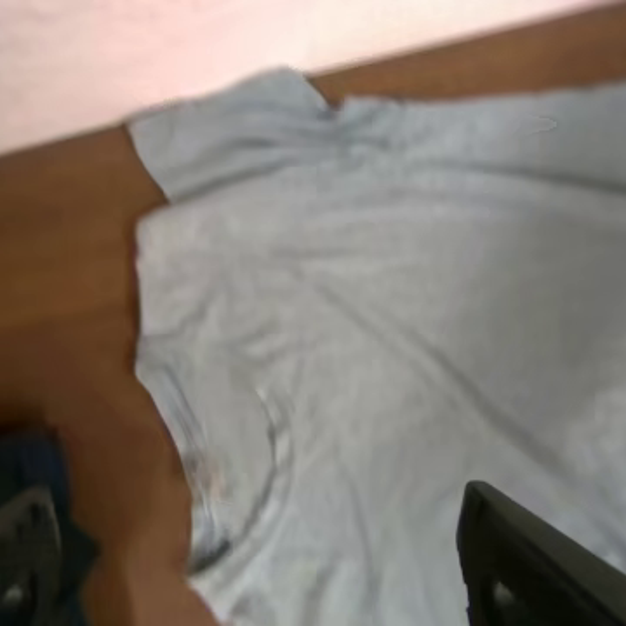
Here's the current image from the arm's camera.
What's the end-to-end length of the sleeve at (223, 138)?
[A] 7.4 cm
[B] 32.9 cm
[C] 15.6 cm
[D] 3.5 cm
Answer: [C] 15.6 cm
how far is the cloth at (479, 287) from the sleeve at (223, 138) in real life
[A] 45.3 cm
[B] 23.5 cm
Answer: [B] 23.5 cm
If I'm looking through this camera, how far away is the sleeve at (223, 138)?
[A] 117.2 cm
[B] 46.4 cm
[C] 73.7 cm
Answer: [B] 46.4 cm
distance from camera to the cloth at (479, 287)?
[A] 98.9 cm
[B] 28.0 cm
[C] 65.0 cm
[D] 42.7 cm
Answer: [D] 42.7 cm
